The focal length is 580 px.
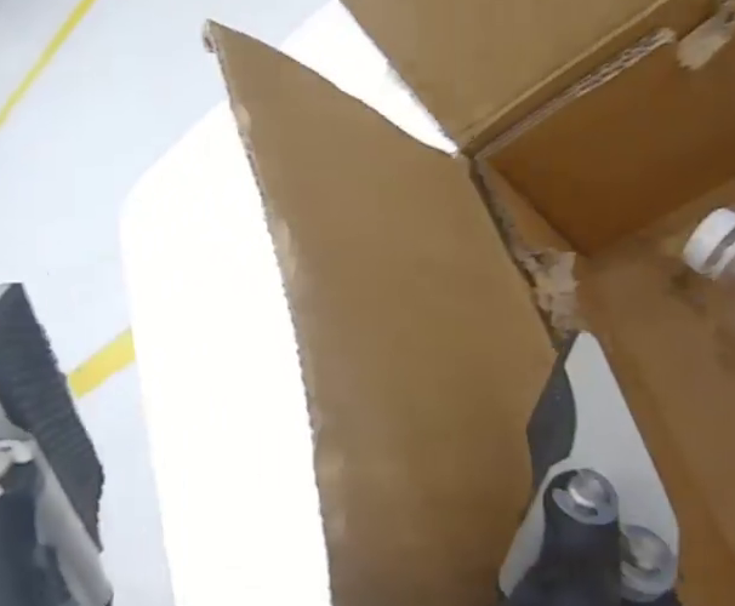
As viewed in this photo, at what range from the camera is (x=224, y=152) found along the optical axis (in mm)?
553

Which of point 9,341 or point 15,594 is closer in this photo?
point 15,594

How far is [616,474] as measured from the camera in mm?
95

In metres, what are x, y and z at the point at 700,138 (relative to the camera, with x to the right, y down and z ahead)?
(0.140, -0.069, 0.258)

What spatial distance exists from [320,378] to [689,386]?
266 millimetres

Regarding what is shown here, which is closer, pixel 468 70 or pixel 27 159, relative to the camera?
pixel 468 70

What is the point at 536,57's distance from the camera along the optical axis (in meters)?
0.197

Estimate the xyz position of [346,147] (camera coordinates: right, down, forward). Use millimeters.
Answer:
(-6, -40, 152)

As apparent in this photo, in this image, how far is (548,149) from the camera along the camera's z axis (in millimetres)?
235

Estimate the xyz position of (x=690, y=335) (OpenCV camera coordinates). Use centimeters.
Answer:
(16.3, 1.6, 30.9)

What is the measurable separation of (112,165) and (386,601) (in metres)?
1.914

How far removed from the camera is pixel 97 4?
2007mm

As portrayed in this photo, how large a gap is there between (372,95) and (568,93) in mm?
279

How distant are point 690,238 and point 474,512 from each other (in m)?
0.223

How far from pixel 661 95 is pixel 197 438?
43.1 centimetres

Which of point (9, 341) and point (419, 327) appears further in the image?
point (419, 327)

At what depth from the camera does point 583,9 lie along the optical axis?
0.187 meters

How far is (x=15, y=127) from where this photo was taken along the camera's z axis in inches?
87.42

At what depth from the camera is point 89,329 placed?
168.0 cm

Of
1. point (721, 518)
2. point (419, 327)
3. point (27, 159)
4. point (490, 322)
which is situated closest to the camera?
point (419, 327)

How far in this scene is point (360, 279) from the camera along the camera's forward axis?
0.129 meters

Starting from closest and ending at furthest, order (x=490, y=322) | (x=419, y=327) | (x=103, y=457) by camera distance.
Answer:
(x=419, y=327), (x=490, y=322), (x=103, y=457)
